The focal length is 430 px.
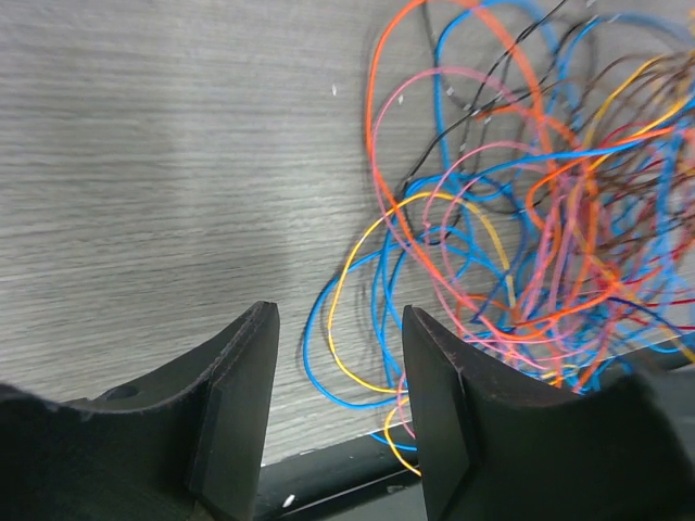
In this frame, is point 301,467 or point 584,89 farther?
point 584,89

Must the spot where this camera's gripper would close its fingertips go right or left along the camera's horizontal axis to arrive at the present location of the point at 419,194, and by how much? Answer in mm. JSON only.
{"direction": "right", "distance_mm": 38}

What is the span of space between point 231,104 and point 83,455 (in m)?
0.153

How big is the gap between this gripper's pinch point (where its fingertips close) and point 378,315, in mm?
73

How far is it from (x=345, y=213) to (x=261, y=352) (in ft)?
0.322

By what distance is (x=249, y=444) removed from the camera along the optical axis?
4.13 inches

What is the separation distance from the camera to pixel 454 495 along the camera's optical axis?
0.263ft

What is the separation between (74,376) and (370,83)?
0.565 feet

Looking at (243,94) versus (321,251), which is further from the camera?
(321,251)

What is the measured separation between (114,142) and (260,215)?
61 mm

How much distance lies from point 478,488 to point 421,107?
0.593 feet

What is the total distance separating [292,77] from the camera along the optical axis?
0.590ft

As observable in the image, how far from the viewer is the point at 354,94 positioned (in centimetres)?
19.3

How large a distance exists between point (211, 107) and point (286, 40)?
0.043 metres

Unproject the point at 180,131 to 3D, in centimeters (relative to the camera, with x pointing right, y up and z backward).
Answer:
(-6.5, 5.1, -16.5)

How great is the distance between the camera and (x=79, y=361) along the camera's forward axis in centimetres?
16.3

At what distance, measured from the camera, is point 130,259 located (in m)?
0.165

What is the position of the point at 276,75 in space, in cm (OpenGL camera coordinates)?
(-3.0, 7.8, -17.7)

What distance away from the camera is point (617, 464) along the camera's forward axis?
3.8 cm

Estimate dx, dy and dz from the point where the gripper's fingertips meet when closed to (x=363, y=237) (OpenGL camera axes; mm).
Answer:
(10, 30, -53)

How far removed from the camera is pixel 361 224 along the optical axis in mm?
205

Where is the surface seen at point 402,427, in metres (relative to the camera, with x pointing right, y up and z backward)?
(0.031, -0.095, -0.246)

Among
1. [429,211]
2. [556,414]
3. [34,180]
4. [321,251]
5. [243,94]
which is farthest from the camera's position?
[429,211]

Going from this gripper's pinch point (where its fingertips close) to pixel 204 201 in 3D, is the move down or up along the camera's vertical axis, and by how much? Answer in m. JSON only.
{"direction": "up", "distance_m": 0.043}

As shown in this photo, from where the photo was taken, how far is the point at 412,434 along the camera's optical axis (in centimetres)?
25.1

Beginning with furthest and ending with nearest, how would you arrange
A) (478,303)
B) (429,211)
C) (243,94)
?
(478,303), (429,211), (243,94)

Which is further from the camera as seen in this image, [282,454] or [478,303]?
[478,303]
